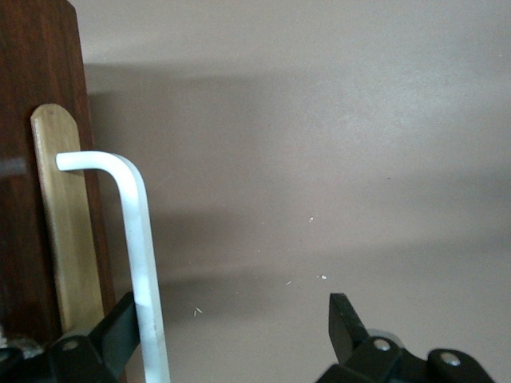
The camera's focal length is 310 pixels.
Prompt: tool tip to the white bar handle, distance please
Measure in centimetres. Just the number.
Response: 9.3

